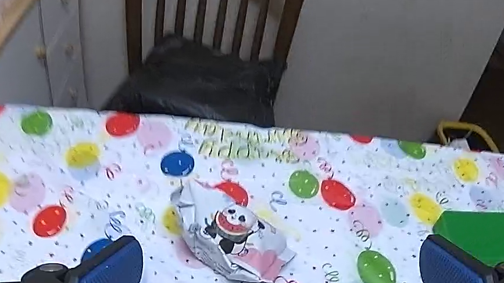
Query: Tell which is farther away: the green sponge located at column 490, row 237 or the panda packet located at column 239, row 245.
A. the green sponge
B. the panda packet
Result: A
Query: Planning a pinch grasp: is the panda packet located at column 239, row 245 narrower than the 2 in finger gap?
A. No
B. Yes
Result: A
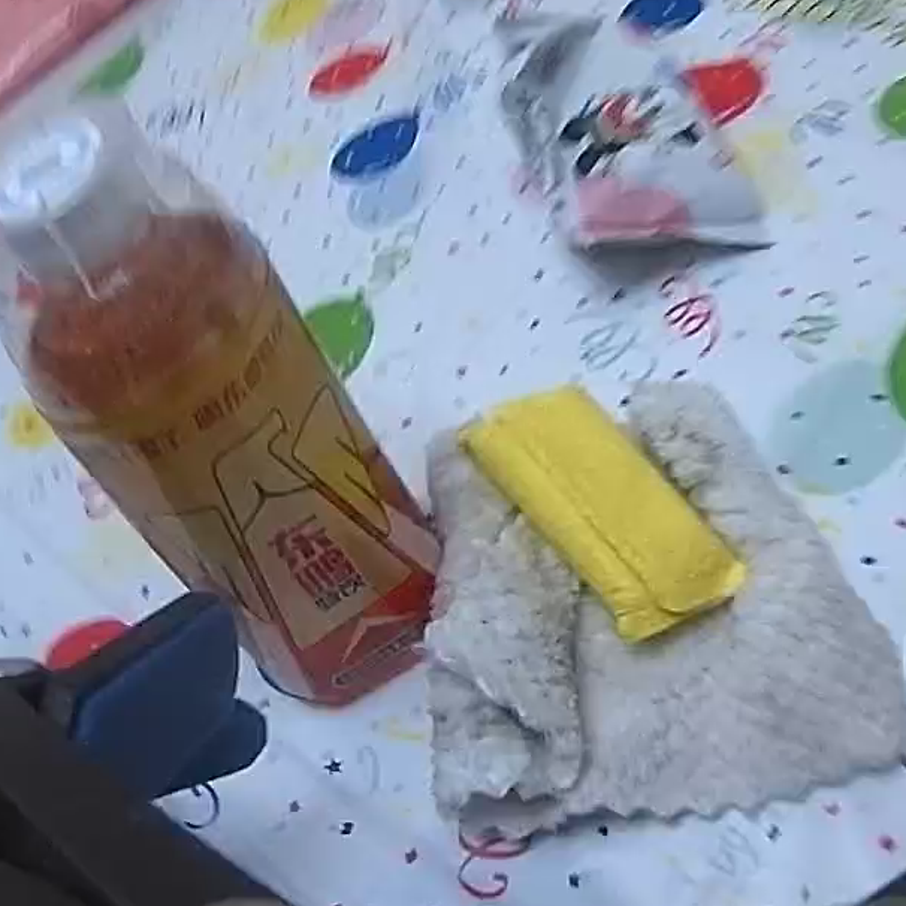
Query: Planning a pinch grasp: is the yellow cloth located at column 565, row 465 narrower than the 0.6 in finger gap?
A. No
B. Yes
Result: A
